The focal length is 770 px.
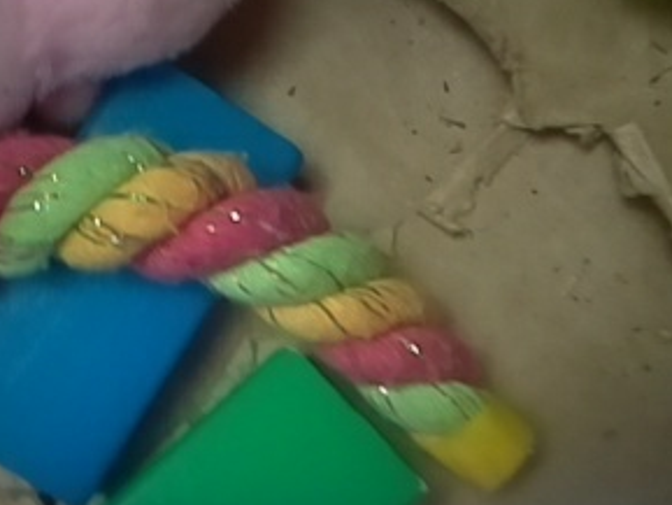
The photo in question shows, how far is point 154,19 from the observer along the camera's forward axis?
0.11 meters

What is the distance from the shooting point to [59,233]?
10.2 centimetres

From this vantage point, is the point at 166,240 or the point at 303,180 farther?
the point at 303,180

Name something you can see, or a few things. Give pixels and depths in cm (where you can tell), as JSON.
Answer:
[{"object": "multicoloured rope", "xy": [194, 238]}, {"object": "blue block", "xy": [66, 375], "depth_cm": 11.1}]

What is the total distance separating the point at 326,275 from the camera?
0.11m

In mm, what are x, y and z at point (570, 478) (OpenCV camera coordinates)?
(42, 40, 139)

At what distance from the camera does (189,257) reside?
107mm

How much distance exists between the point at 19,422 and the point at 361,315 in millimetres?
54

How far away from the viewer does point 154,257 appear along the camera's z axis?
0.11m

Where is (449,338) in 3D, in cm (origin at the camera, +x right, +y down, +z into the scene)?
(1.7, 1.3, 12.0)

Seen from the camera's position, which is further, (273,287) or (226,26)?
(226,26)

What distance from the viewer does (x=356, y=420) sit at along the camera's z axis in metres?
0.12

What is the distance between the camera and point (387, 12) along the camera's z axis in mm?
147

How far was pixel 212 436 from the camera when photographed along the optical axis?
112 mm

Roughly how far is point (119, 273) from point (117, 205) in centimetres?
1.6

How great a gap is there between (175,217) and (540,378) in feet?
0.24

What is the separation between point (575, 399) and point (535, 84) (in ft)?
0.18
